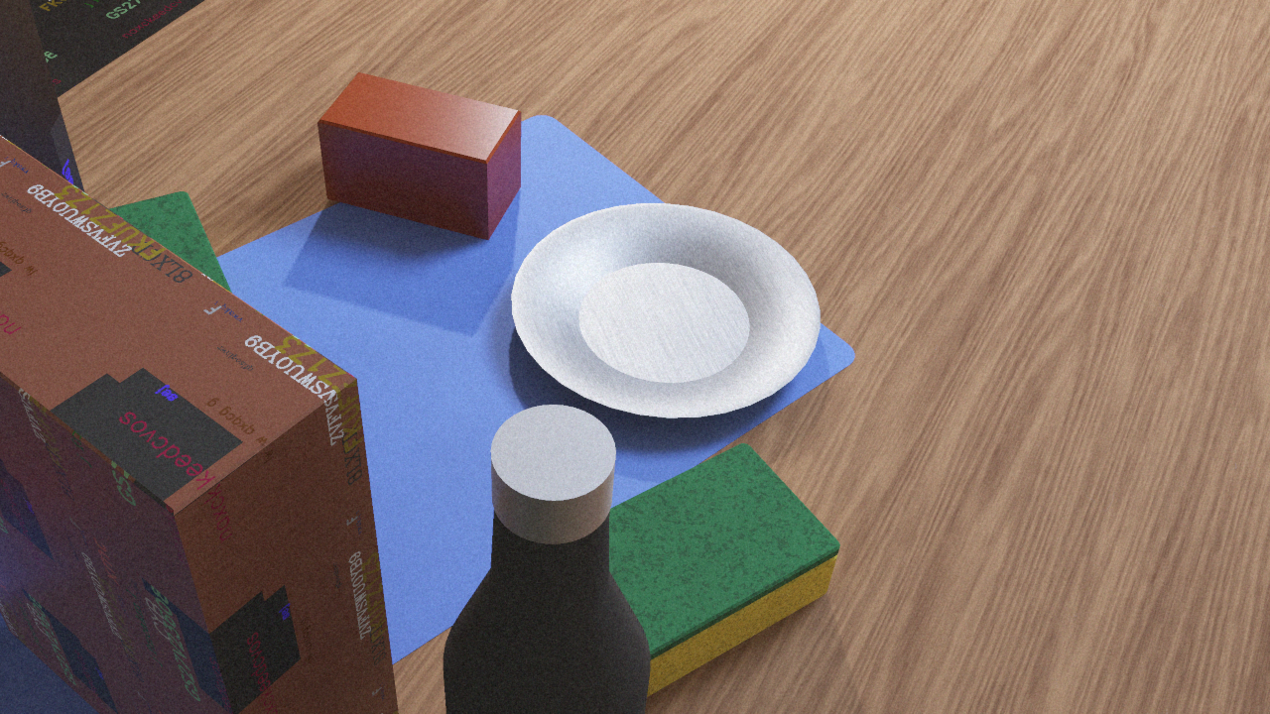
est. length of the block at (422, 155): 11 centimeters
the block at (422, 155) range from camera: 69 centimeters
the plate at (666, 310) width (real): 15 centimeters
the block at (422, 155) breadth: 7 centimeters
